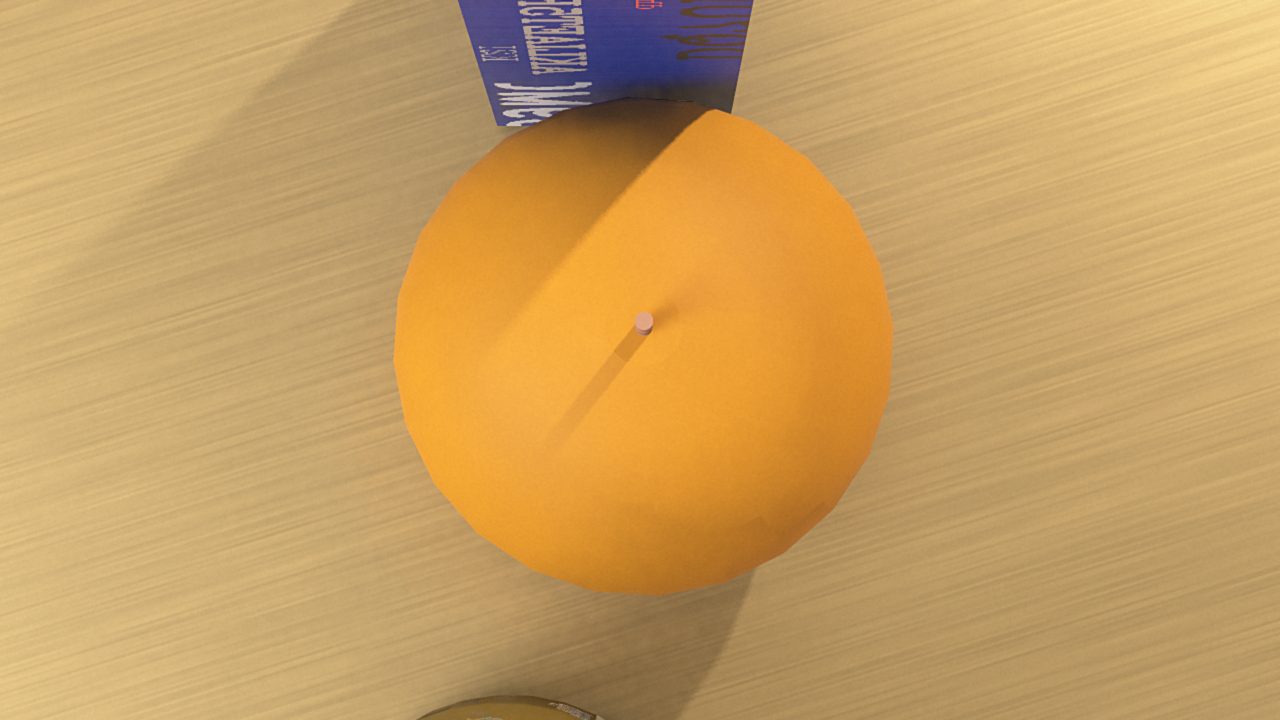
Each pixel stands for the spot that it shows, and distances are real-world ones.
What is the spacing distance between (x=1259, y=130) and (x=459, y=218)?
5.61 inches

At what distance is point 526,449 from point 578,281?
0.025m

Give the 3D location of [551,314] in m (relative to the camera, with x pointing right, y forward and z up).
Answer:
(-0.013, 0.407, 0.006)

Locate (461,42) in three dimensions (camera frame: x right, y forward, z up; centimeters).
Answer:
(-3.0, 47.9, 5.3)

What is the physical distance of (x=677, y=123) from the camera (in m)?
0.422

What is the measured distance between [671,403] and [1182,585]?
0.112 m

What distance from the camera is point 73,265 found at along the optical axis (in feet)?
1.564

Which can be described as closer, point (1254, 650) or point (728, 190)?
point (728, 190)

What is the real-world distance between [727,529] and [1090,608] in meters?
0.085

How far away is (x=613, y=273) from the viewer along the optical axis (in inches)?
16.01

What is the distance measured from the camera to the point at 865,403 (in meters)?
0.424

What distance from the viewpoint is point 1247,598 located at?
47.2cm

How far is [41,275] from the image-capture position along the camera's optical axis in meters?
0.476

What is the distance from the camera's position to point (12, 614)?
1.549 feet

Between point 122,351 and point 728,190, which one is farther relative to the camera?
point 122,351

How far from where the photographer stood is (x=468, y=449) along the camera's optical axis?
0.417m

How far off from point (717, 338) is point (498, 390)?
32 millimetres

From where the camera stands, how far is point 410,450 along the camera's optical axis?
474 millimetres

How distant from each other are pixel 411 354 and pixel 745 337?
5.2 centimetres

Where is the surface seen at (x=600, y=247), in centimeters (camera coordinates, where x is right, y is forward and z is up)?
(-0.6, 40.8, 1.6)

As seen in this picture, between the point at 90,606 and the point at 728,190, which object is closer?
the point at 728,190
